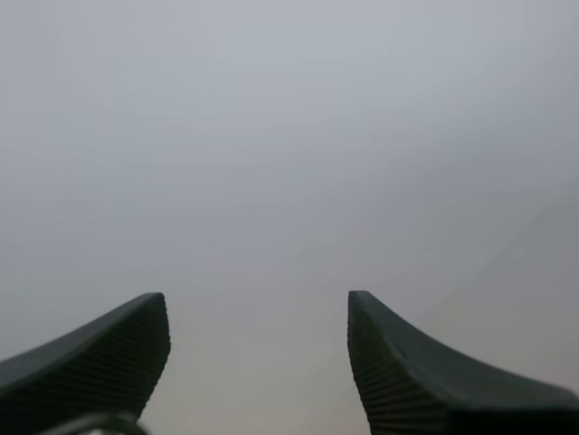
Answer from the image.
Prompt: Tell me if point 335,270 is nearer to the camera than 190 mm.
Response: No

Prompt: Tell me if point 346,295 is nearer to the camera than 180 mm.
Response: No

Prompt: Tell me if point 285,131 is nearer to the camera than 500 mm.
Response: Yes

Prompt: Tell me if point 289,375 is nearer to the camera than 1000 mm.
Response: Yes

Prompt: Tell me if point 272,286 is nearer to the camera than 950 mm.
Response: Yes

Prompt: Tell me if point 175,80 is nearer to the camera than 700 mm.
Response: Yes

